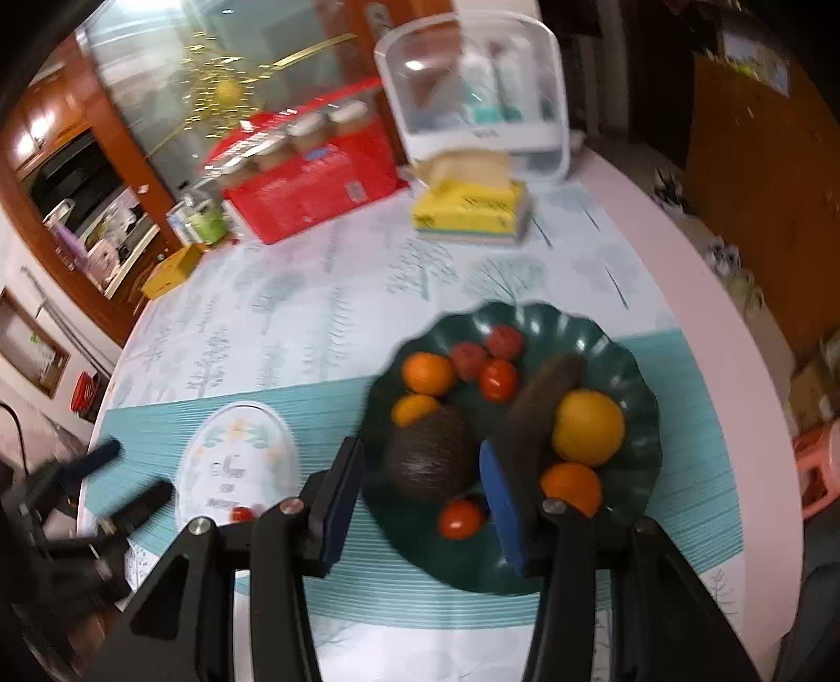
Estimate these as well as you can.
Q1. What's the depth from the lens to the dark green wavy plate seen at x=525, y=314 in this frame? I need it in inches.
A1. The depth is 11.0 inches.

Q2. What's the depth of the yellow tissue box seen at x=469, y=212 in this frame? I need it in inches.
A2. The depth is 13.7 inches.

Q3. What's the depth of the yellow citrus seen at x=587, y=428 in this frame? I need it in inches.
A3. The depth is 7.4 inches.

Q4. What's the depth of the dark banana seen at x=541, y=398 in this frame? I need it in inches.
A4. The depth is 8.6 inches.

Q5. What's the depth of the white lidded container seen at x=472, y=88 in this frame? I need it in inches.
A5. The depth is 14.2 inches.

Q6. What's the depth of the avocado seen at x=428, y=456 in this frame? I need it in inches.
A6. The depth is 7.8 inches.

